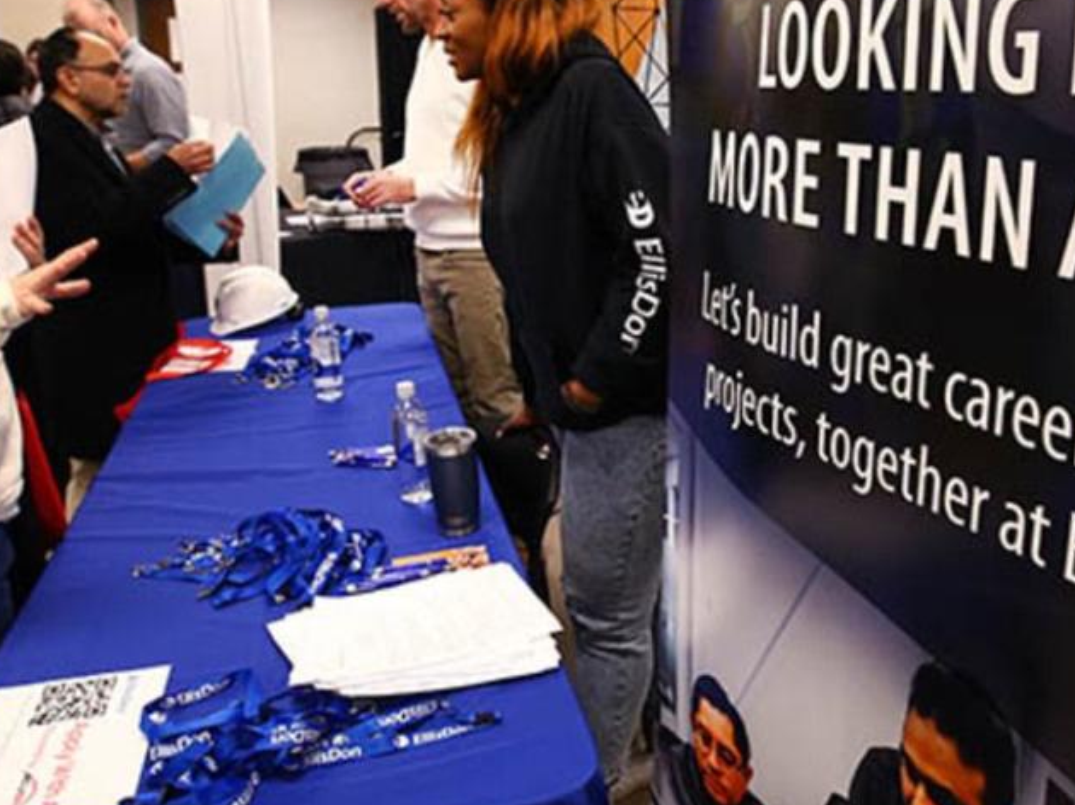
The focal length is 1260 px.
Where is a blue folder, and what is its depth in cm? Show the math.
Location: (217, 196)
Edges: (186, 239), (253, 147)
Size in pixels = √((253 - 186)² + (239 - 147)²) = 114 px
Physical size ≈ 27.9 cm
Distance from the camera = focal length · physical size / size in pixels = 1260 · 27.9 / 114 = 308.4 cm
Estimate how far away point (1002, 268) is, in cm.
104.9
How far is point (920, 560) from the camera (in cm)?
115.0
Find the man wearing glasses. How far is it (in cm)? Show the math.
Location: (125, 253)
Edges: (70, 512), (101, 38)
Size in pixels = √((101 - 70)² + (512 - 38)²) = 475 px
Physical size ≈ 111.9 cm
Distance from the camera = focal length · physical size / size in pixels = 1260 · 111.9 / 475 = 296.8 cm
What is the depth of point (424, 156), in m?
3.574
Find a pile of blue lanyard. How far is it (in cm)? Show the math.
Location: (267, 744)
Edges: (144, 764), (495, 713)
Size in pixels = √((495 - 144)² + (764 - 713)²) = 355 px
Physical size ≈ 44.3 cm
Distance from the camera = focal length · physical size / size in pixels = 1260 · 44.3 / 355 = 157.2 cm
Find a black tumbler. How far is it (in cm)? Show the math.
Location: (453, 480)
Edges: (449, 428), (459, 534)
Size in pixels = √((459 - 449)² + (534 - 428)²) = 106 px
Physical size ≈ 17.4 cm
Distance from the camera = focal length · physical size / size in pixels = 1260 · 17.4 / 106 = 206.8 cm
